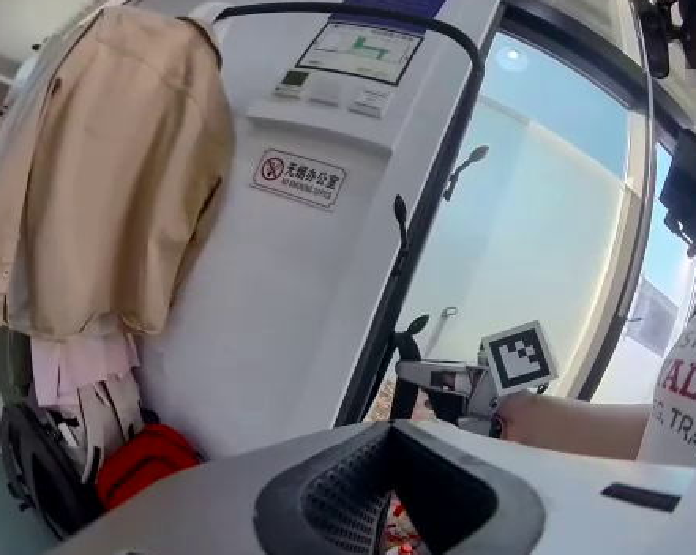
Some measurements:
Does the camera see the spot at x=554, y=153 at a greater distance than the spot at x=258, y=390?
Yes.
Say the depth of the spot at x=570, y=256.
76 cm.
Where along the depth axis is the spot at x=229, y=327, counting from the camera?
66 cm.
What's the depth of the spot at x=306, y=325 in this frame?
61 cm.
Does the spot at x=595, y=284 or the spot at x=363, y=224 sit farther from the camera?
The spot at x=595, y=284.
